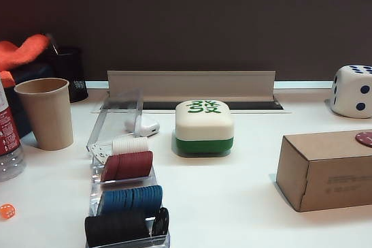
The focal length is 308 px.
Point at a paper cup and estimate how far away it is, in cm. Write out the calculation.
Pixel: (46, 113)
Edge pixels: (41, 78), (46, 150)
Size in the image = sqrt((46 - 41)**2 + (150 - 78)**2) = 72 px
True size ~ 10.9 cm
Depth = focal length * true size / size in the image = 308 * 10.9 / 72 = 46.6 cm
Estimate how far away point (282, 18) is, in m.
0.649
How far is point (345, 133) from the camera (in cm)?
37.4
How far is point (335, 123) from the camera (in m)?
0.566
